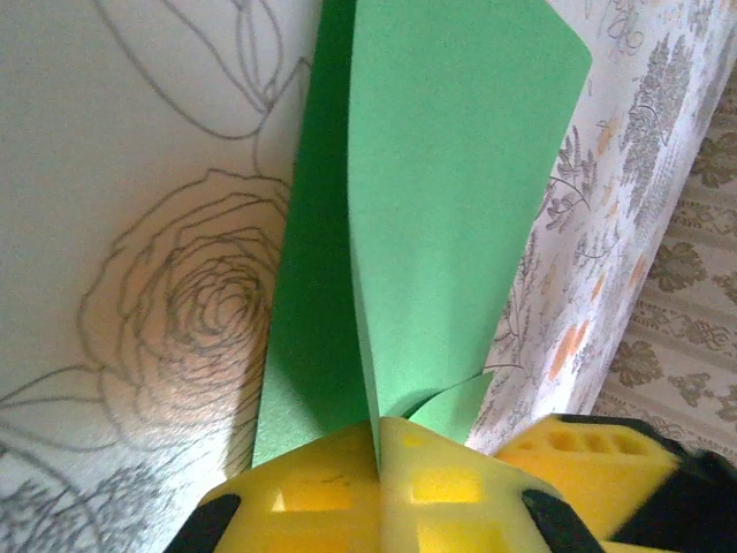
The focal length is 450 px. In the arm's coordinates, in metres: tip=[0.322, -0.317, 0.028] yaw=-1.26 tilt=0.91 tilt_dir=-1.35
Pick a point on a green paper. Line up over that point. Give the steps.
Green paper: at (464, 95)
Where the gripper would land: (346, 419)
Offset right in the image ≈ 0.037 m
Offset up in the image ≈ 0.063 m
Image right, in the arm's axes = (cos(yaw), sin(yaw)) = (cos(-1.26), sin(-1.26)) = (0.306, -0.952)
Image up, in the arm's axes = (-sin(yaw), cos(yaw)) = (0.952, 0.306)
Move = offset right × image right + offset up × image up = 0.037 × (0.306, -0.952) + 0.063 × (0.952, 0.306) = (0.071, -0.016) m
Goal = tip + move = (0.322, -0.317) + (0.071, -0.016) = (0.393, -0.333) m
Length of the move = √(0.071² + (-0.016)²) = 0.073 m
Lined up already (within 0.02 m)? 0.073 ≥ 0.02, so no
